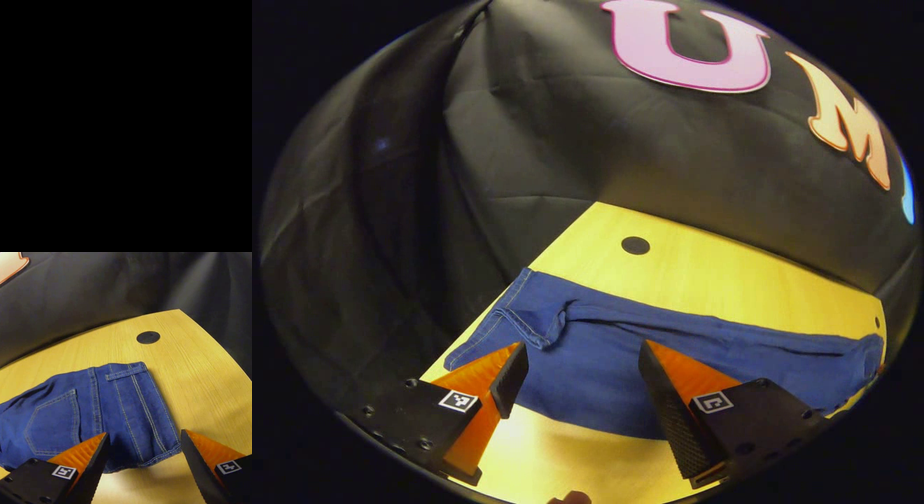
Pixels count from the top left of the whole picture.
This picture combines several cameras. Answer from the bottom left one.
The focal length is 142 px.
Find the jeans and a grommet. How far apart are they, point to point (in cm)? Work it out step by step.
Jeans: pixel (126, 402), depth ≈ 19.9 cm
Grommet: pixel (148, 337), depth ≈ 32.3 cm
Offset in the image plane ≈ 14.8 cm
Depth offset = 32.3 - 19.9 = 12.4 cm
Straight-line distance = √(offset in the image plane² + depth offset²) = √(14.8² + 12.4²) = 19.3 cm
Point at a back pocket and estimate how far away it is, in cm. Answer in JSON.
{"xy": [55, 420], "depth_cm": 19.1}
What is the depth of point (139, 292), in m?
0.357
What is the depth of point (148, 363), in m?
0.263
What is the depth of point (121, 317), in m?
0.411
